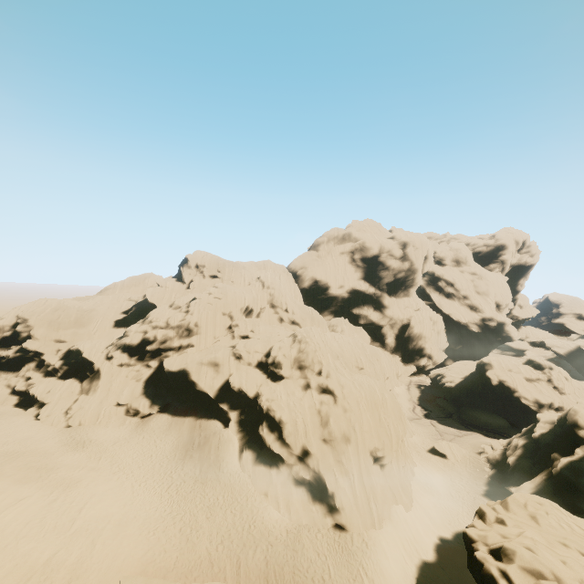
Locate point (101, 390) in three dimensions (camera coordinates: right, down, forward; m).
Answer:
(-27.37, 14.11, 42.00)

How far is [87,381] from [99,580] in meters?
34.3

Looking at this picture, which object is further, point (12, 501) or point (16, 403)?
point (16, 403)

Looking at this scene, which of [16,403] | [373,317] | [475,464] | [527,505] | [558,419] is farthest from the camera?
[373,317]

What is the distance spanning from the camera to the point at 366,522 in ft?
78.0

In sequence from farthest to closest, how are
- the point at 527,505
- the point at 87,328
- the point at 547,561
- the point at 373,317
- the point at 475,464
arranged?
the point at 373,317 → the point at 87,328 → the point at 475,464 → the point at 527,505 → the point at 547,561

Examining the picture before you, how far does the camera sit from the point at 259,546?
2180 cm

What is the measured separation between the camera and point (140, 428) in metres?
37.2

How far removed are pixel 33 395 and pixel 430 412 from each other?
6608 cm

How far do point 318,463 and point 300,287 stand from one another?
5446 centimetres

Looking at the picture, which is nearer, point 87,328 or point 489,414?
point 489,414

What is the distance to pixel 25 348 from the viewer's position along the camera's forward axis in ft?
162

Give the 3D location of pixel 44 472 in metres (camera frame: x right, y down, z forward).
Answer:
(-22.28, 16.21, 26.27)

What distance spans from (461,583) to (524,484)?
1456 cm

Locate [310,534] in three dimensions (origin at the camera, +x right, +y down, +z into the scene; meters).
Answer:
(1.46, 18.97, 22.86)

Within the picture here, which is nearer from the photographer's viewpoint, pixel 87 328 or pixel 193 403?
pixel 193 403

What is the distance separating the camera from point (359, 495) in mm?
25031

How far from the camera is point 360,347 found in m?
54.4

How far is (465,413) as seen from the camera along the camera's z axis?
169 feet

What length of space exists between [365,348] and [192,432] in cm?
3279

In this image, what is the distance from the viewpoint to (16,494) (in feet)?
73.9

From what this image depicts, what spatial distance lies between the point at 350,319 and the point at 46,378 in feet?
212

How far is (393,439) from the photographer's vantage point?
30.2m
